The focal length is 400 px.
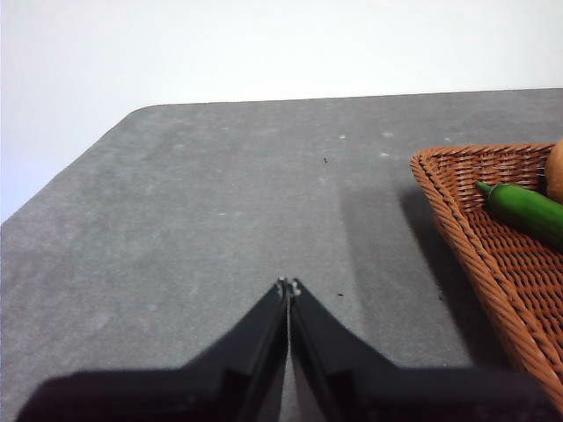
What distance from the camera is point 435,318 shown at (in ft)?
0.904

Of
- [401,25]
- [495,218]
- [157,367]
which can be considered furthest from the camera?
[401,25]

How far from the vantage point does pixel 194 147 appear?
1.855ft

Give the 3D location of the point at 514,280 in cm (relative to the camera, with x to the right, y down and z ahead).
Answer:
(16.2, 5.0, 28.8)

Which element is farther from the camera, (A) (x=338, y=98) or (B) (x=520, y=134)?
(A) (x=338, y=98)

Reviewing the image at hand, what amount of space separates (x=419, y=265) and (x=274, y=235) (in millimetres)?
129

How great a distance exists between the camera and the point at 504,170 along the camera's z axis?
1.213 feet

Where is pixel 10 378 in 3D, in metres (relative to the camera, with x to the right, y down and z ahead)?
(-0.175, 0.105, 0.250)

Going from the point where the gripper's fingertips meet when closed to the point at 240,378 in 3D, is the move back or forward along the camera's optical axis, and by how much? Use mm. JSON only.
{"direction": "back", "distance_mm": 68}

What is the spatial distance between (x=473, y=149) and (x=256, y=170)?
0.795 ft

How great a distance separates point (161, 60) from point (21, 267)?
0.482 metres

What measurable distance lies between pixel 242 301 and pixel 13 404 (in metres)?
0.151

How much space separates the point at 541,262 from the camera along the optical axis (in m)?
0.303

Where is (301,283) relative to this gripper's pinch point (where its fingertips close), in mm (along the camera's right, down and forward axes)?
(10, 30, 180)

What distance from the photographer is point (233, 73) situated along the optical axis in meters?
0.716

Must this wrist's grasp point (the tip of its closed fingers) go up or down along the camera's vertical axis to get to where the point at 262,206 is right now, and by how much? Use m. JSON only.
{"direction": "up", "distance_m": 0.032}

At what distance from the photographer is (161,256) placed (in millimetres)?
350

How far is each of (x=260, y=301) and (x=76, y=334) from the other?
0.225 meters

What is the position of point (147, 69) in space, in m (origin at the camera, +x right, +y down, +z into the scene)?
(-0.252, -0.255, 0.718)

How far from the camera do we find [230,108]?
0.722 meters

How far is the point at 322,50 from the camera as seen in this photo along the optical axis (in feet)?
2.276

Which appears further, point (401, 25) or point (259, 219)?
point (401, 25)

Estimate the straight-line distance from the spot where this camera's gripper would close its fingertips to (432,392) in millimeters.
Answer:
82

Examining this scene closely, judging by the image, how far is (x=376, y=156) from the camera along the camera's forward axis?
509mm

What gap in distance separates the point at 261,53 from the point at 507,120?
16.11 inches

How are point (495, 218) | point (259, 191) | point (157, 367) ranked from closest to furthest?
point (157, 367) < point (495, 218) < point (259, 191)

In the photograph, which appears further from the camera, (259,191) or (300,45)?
(300,45)
